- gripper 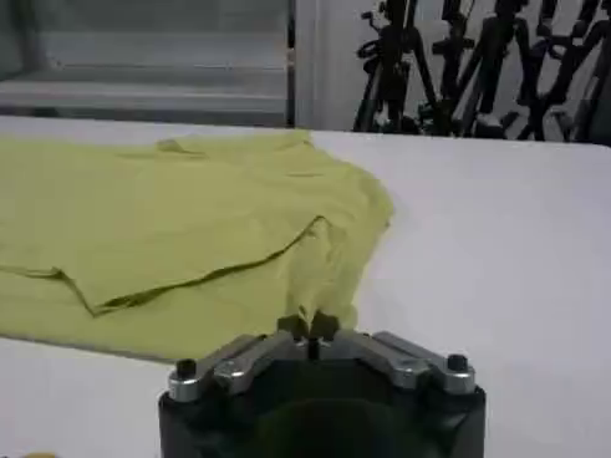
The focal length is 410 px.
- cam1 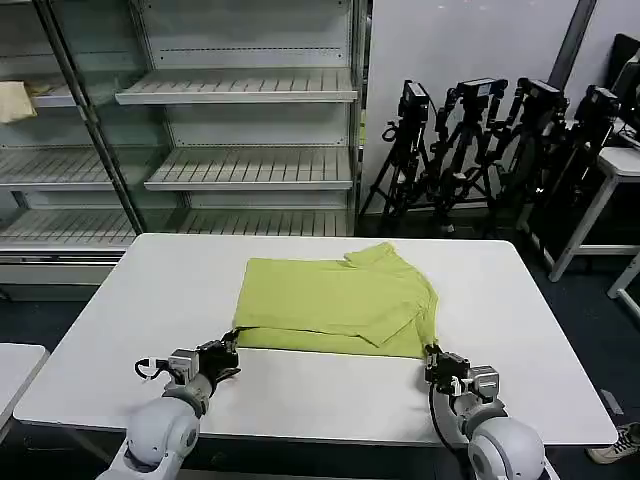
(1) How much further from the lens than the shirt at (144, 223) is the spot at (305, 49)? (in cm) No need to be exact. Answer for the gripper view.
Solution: Approx. 96 centimetres
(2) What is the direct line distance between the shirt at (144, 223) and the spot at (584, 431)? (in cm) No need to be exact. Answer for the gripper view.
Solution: Approx. 31 centimetres
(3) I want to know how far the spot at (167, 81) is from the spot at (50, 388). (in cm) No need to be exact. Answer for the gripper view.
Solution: Approx. 115 centimetres
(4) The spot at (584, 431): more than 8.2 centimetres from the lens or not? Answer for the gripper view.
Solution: Yes
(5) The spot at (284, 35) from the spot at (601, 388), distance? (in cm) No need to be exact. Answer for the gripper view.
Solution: Approx. 128 centimetres
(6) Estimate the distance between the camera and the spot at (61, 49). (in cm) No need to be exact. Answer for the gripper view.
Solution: Approx. 135 centimetres
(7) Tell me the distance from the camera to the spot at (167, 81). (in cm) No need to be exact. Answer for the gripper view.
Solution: Approx. 119 centimetres
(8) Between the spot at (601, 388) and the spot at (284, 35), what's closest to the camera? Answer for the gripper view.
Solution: The spot at (601, 388)
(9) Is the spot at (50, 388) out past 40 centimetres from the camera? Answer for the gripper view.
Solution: No
